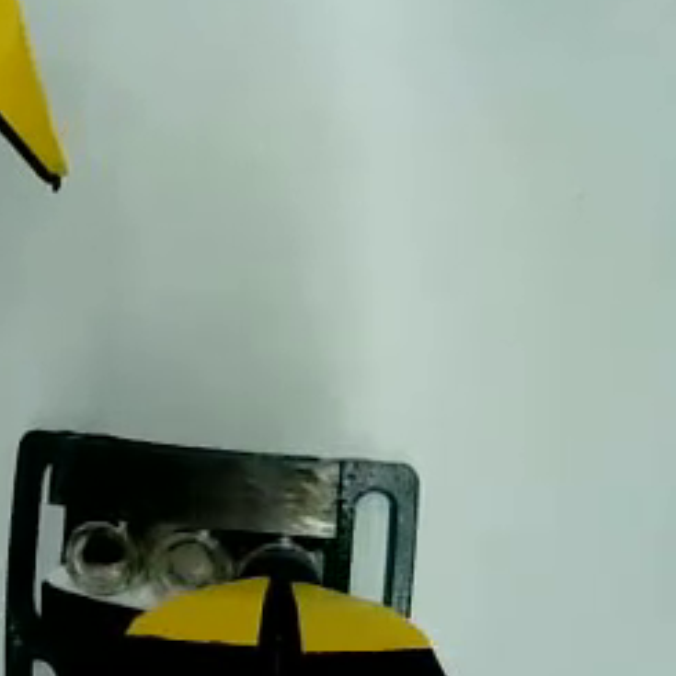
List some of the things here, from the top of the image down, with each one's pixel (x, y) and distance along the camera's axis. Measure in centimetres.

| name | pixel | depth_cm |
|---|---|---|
| metal ring | [100, 558] | 13.9 |
| metal ring | [177, 558] | 13.7 |

